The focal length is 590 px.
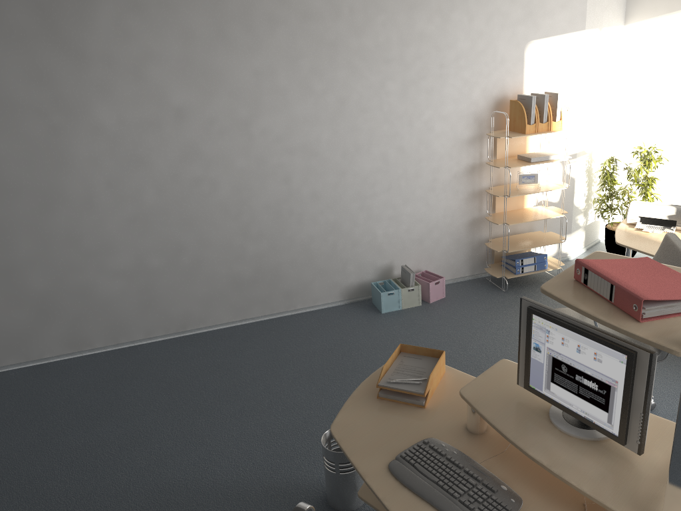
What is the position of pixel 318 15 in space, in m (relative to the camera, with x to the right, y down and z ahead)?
(-0.17, -1.81, 4.46)

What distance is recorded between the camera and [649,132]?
5.75 meters

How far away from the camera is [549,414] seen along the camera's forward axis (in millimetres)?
2178

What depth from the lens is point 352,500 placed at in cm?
298

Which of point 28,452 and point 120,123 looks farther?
point 120,123

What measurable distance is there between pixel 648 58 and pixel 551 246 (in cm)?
197

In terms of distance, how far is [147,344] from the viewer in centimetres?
484

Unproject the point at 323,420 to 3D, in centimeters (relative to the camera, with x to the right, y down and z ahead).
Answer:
(-11, 104, 371)

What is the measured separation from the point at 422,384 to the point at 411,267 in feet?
9.37

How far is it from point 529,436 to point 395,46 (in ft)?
11.4

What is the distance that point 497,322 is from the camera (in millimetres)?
4757

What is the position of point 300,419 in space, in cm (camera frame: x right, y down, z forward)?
(-26, 104, 375)

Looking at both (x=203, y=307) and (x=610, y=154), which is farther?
(x=610, y=154)

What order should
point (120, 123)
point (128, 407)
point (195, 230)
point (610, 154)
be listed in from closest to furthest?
point (128, 407) < point (120, 123) < point (195, 230) < point (610, 154)

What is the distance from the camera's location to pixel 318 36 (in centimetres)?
451

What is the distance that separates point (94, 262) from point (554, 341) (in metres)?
3.65

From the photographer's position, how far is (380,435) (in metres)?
2.40

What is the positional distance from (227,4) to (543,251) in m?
3.63

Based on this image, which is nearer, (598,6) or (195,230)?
(195,230)

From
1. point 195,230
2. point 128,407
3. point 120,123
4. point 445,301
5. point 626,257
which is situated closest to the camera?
point 626,257

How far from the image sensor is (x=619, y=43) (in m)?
5.65

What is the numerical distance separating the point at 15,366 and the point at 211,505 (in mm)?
2445

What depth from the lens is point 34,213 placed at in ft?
14.2
